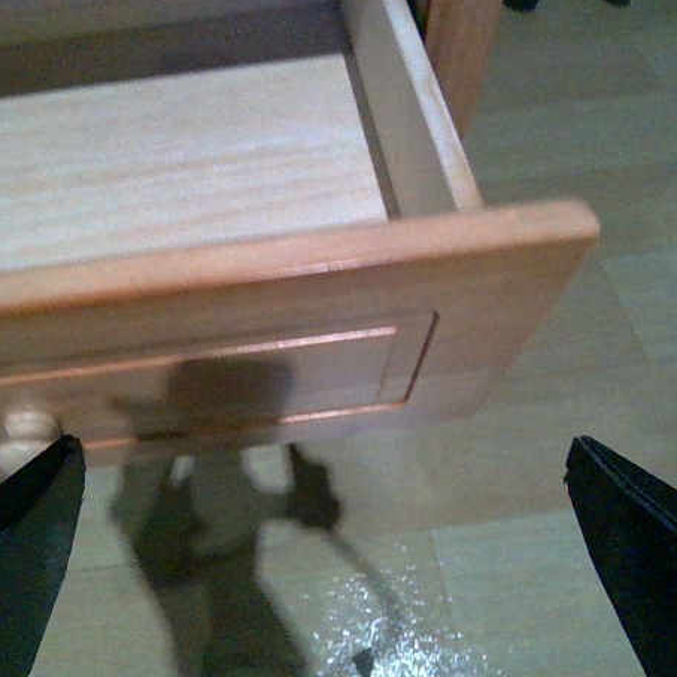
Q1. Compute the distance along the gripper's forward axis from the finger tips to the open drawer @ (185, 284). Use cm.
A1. 7 centimetres

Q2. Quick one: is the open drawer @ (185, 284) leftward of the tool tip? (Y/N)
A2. Y

